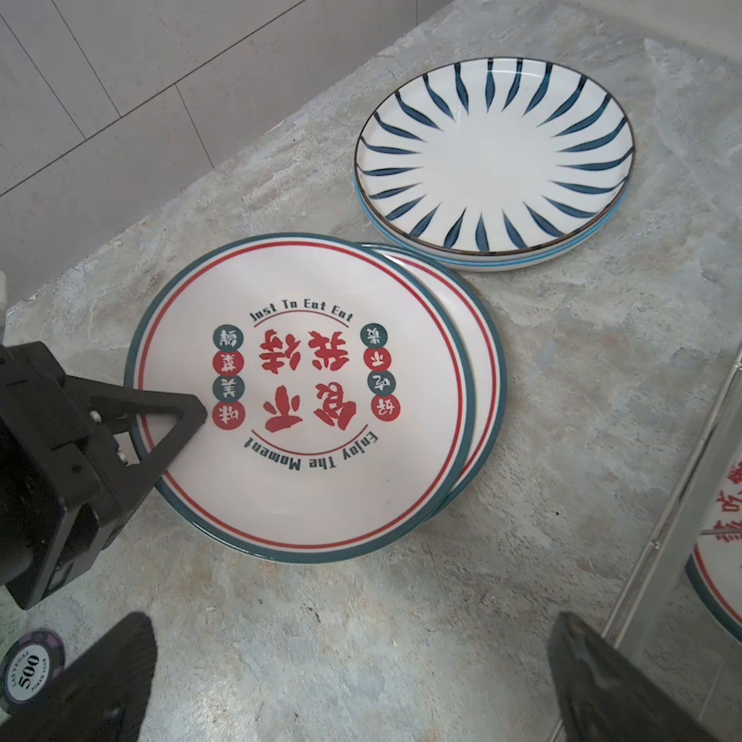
1. If I add a logo on one half, which half keeps it off the part of the striped plate at pixel (496, 150), right or left?
[A] right
[B] left
[B] left
2. If the striped plate at pixel (496, 150) gets towed away from the middle of the image, which side goes last, right or left?
[A] right
[B] left
[B] left
